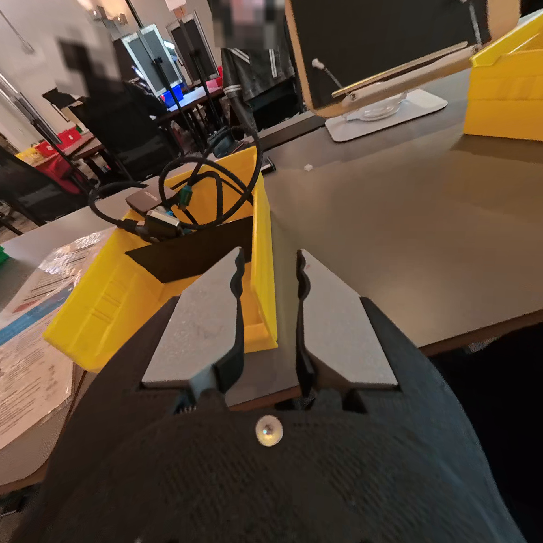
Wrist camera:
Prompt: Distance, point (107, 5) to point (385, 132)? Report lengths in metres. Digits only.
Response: 7.907

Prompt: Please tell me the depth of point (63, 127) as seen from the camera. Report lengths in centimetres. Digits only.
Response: 450.2

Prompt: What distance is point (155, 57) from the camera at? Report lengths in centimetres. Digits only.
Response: 150.6

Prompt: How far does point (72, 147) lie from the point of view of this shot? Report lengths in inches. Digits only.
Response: 84.5

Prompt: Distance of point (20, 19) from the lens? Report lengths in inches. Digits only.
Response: 165.9

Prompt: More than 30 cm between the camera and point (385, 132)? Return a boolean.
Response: True

